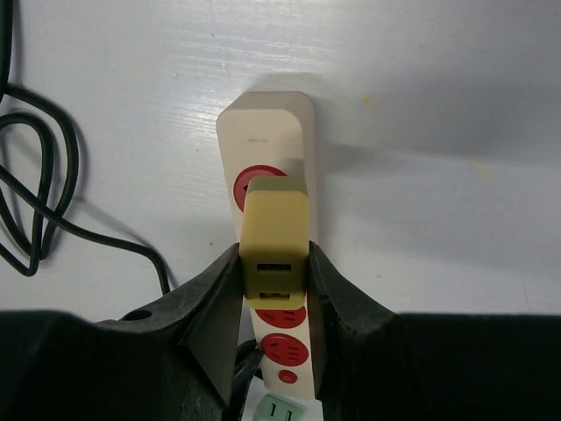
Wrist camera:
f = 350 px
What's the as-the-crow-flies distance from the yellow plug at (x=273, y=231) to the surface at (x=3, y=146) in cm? 24.7 cm
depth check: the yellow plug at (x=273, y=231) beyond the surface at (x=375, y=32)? No
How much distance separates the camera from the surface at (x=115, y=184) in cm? 25.0 cm
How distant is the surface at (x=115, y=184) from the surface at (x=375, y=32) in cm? 20.0 cm
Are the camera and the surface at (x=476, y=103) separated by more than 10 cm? Yes
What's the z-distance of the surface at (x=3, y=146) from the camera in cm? 25.5 cm
